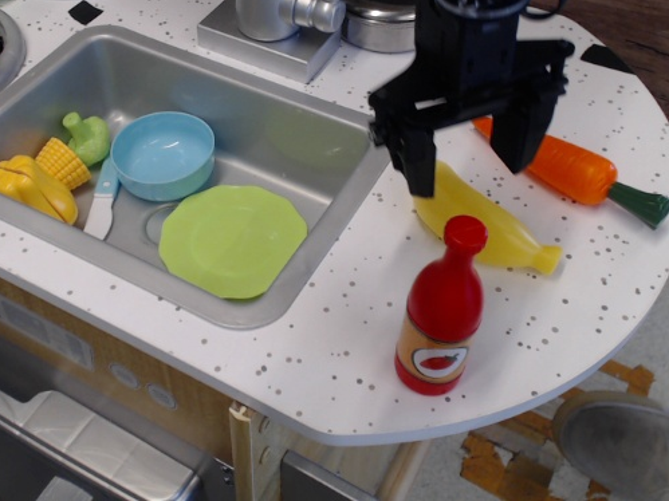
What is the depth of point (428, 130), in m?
0.377
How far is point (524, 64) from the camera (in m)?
0.377
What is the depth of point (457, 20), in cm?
34.5
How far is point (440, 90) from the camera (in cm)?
36.9
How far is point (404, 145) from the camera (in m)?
0.380
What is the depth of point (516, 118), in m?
0.410
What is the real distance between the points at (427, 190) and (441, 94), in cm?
5.8
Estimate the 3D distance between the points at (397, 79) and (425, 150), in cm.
3.6
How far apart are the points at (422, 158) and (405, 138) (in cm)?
1.6
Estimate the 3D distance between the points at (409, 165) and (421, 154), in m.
0.008
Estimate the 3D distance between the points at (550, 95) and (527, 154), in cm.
3.8
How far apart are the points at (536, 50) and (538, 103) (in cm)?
2.5
